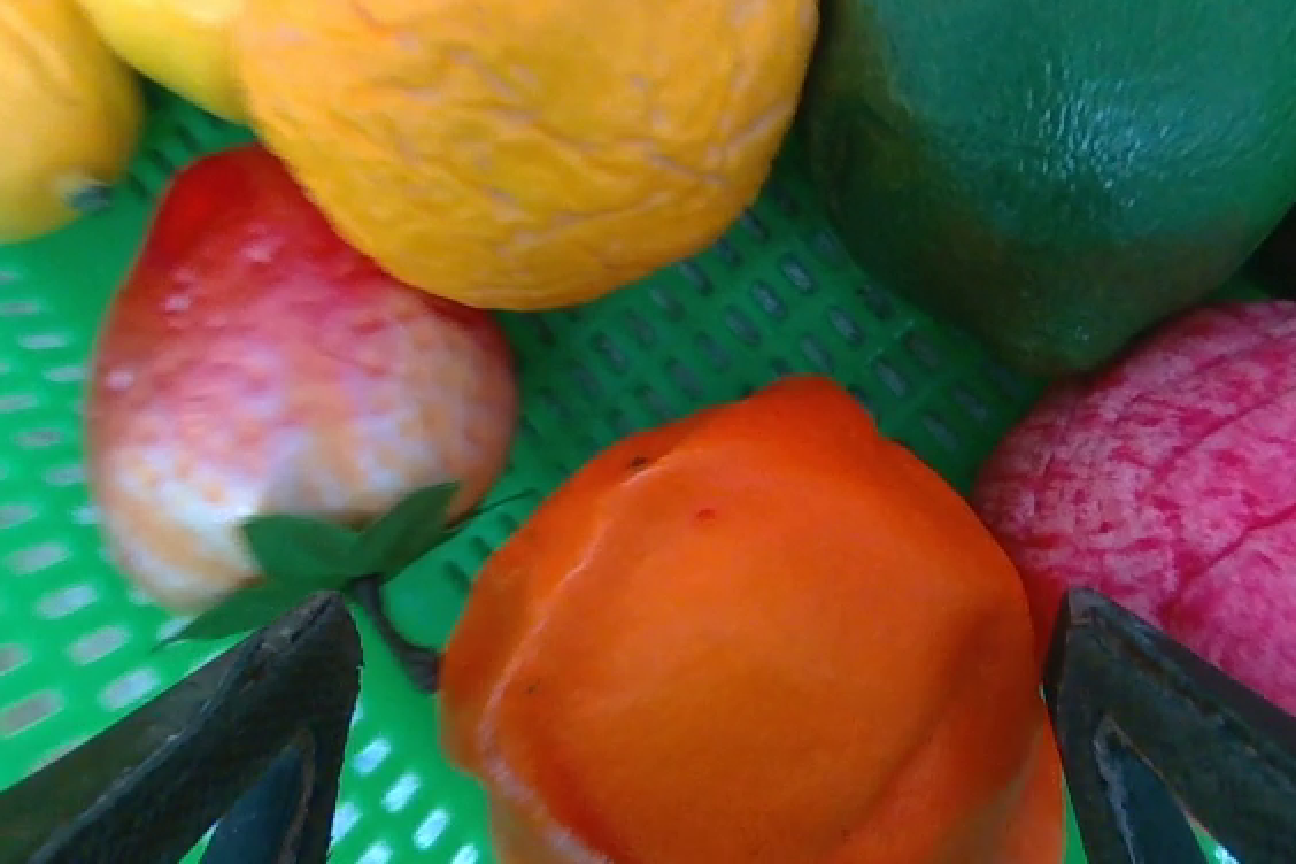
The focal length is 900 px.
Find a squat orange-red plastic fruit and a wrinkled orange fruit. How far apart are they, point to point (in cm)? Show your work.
Squat orange-red plastic fruit: at (747, 635), depth: about 9.0 cm
Wrinkled orange fruit: at (518, 12), depth: about 8.9 cm
Difference in the image plane: about 6.6 cm
Depth difference = 9.0 - 8.9 = 0.1 cm
Distance = sqrt(difference in the image plane^2 + depth difference^2) = sqrt(6.6^2 + 0.1^2) = 6.6 cm
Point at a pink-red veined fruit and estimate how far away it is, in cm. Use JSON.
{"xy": [1225, 497], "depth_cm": 9.1}
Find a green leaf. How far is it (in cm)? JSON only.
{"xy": [304, 552], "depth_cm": 10.8}
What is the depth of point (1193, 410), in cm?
9.9
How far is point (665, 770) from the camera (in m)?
0.09
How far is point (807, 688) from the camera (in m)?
0.09
